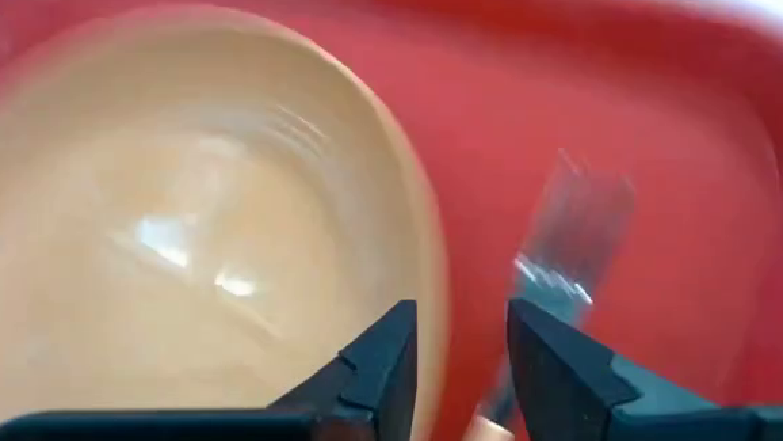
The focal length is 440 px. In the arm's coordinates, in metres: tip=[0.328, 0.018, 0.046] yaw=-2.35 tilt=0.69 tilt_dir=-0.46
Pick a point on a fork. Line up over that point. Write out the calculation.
Fork: pixel (568, 240)
Going straight down, the gripper lands at: (494, 336)
Gap right in the image: about 0.030 m
Gap up in the image: about 0.035 m
Image right, in the arm's axes = (cos(yaw), sin(yaw)) = (cos(-2.35), sin(-2.35)) = (-0.703, -0.711)
Image up, in the arm's axes = (-sin(yaw), cos(yaw)) = (0.711, -0.703)
Move = gap right * image right + gap up * image up = 0.030 * (-0.703, -0.711) + 0.035 * (0.711, -0.703) = (0.004, -0.046) m
New position = tip + move = (0.328, 0.018) + (0.004, -0.046) = (0.332, -0.028) m
Length of the move = sqrt(0.004^2 + (-0.046)^2) = 0.046 m
Already lined up (within 0.02 m)? 0.046 >= 0.02, so no
